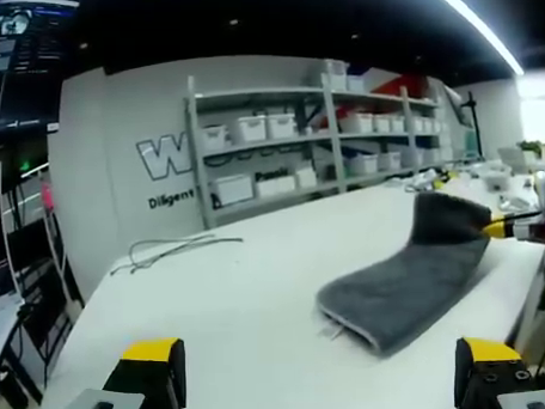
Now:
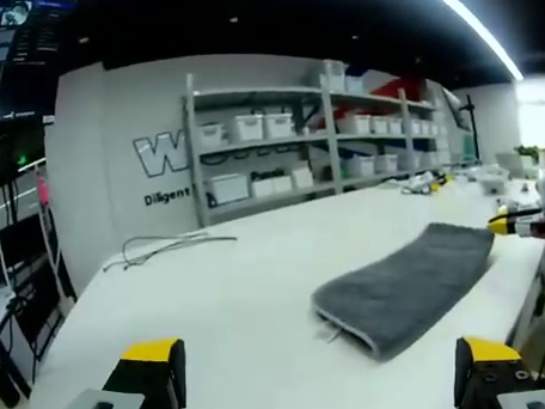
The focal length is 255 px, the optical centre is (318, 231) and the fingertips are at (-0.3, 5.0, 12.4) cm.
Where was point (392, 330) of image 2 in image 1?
[394, 327]
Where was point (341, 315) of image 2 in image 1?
[344, 313]
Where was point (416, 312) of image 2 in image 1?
[418, 309]
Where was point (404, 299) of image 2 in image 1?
[406, 296]
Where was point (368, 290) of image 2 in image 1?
[371, 288]
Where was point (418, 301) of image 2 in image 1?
[420, 298]
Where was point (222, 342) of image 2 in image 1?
[229, 342]
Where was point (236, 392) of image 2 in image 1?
[242, 390]
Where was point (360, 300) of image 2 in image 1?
[363, 298]
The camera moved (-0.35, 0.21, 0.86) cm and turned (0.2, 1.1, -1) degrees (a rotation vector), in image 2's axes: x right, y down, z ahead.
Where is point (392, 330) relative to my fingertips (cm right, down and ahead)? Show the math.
Match in image 1: (394, 327)
Lens distortion: small
Corrected for the turn = (394, 327) rotated by (-0.2, -1.1, 1) degrees = (387, 329)
Shift in x = 387 − 392 = -5 px, too small to triangulate
Depth ≈ 26.9 cm
Right of the camera ≈ 8.5 cm
Down from the camera ≈ 11.4 cm
Offset = (right, down, depth) − fingertips = (8.5, 11.4, 26.9) − (-0.3, 5.0, 12.4) = (8.8, 6.4, 14.5) cm
Between the fingers? no
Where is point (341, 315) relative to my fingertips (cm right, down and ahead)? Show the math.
Match in image 1: (344, 313)
Lens distortion: small
Corrected for the turn = (344, 313) rotated by (-0.2, -1.1, 1) degrees = (338, 314)
Shift in x = 338 − 341 = -3 px, too small to triangulate
Depth ≈ 31.4 cm
Right of the camera ≈ 2.9 cm
Down from the camera ≈ 10.7 cm
Offset = (right, down, depth) − fingertips = (2.9, 10.7, 31.4) − (-0.3, 5.0, 12.4) = (3.2, 5.7, 19.0) cm
Between the fingers? no
